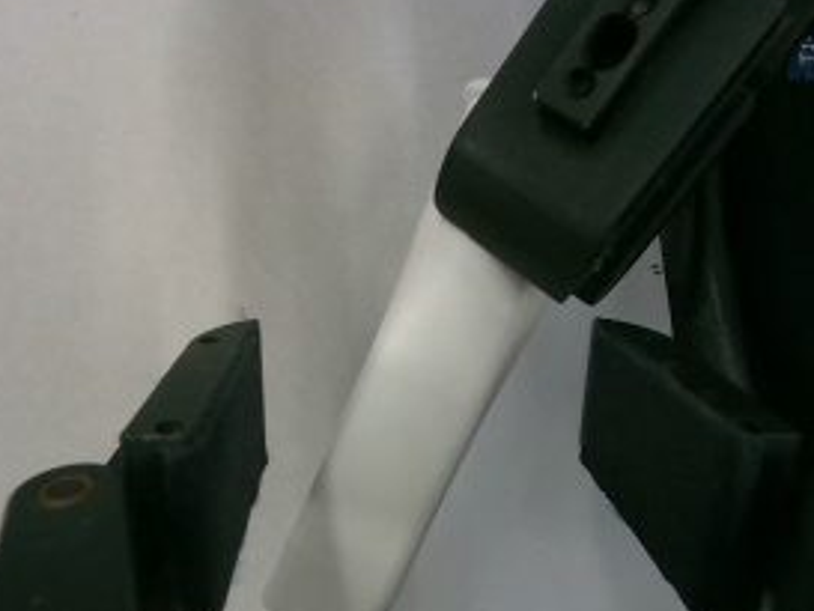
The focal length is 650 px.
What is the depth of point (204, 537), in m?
0.072
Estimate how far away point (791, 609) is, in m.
0.068
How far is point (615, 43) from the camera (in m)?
0.075
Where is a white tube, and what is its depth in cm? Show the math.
Pixel: (466, 308)
Edges: (346, 410), (458, 466)
Size in the image = √((458 - 346)² + (466 - 410)²) = 125 px
Physical size ≈ 1.9 cm
Depth = focal length × physical size / size in the image = 650 × 1.9 / 125 = 9.9 cm
